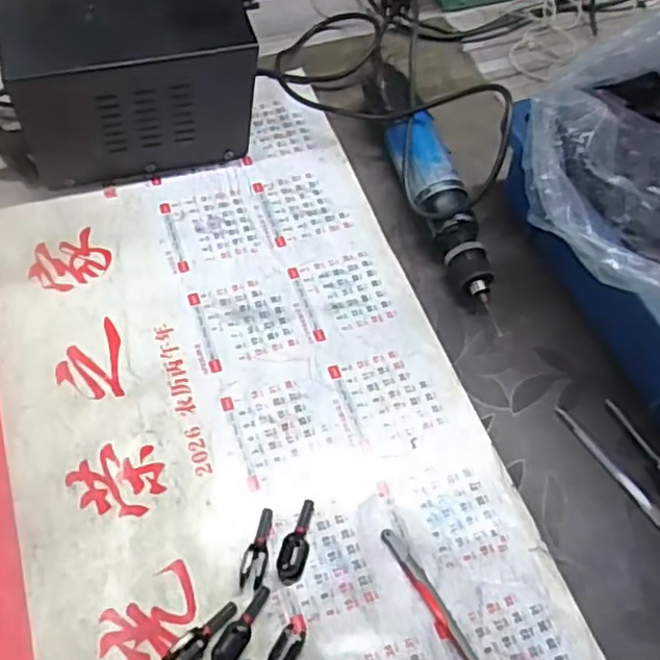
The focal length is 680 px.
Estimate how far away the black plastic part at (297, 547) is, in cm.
37.3
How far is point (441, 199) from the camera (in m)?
0.473
